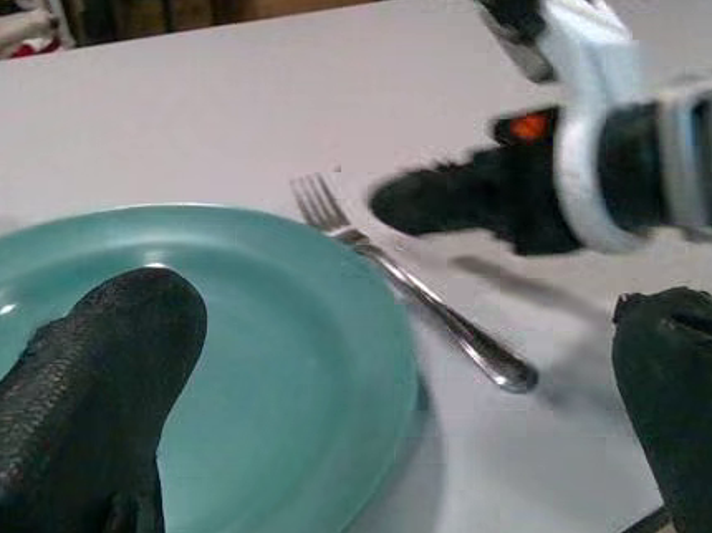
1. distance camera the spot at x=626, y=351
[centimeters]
Depth: 9.8 cm.
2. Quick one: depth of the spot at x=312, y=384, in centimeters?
The camera is 26.3 cm from the spot at x=312, y=384.
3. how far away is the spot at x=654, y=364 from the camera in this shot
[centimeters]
8.9 cm from the camera.
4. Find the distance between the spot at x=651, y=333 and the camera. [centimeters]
Roughly 9.0 cm.
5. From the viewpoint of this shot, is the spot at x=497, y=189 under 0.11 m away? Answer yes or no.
no
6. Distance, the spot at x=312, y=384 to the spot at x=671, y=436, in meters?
Somewhere around 0.190 m.
